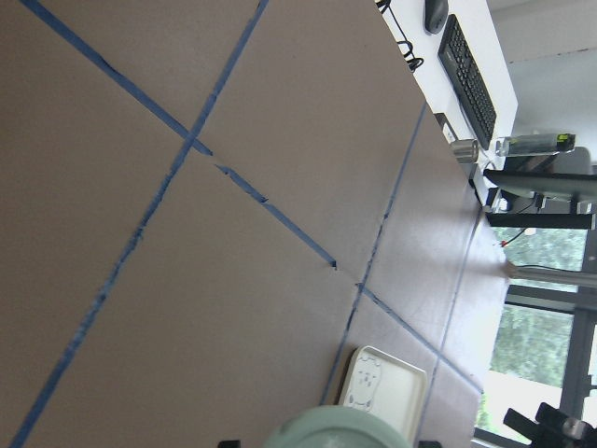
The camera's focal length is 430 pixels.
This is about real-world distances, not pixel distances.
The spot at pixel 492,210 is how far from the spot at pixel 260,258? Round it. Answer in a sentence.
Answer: The 3D distance between the spot at pixel 260,258 and the spot at pixel 492,210 comes to 90 cm.
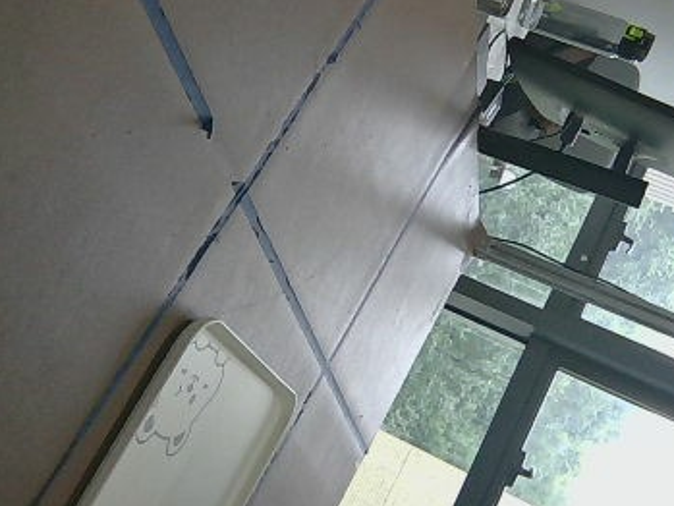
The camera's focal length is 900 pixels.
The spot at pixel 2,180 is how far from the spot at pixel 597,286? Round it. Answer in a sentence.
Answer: The 3D distance between the spot at pixel 597,286 and the spot at pixel 2,180 comes to 117 cm.
